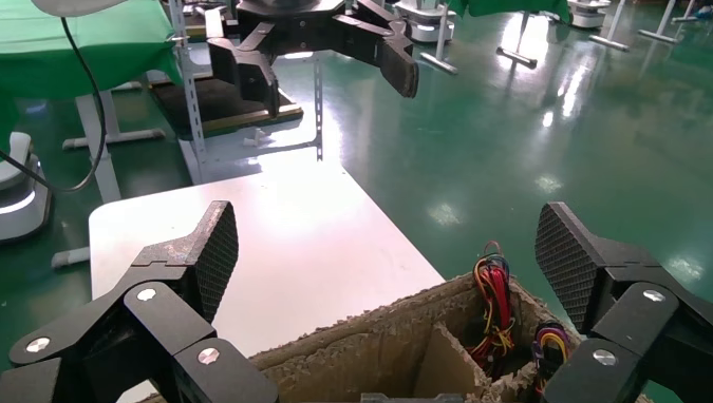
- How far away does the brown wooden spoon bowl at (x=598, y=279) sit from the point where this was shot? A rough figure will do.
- I don't see the brown wooden spoon bowl anywhere in the frame.
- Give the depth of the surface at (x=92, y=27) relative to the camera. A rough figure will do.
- The z-distance from the camera to the surface at (x=92, y=27) is 1.4 metres.
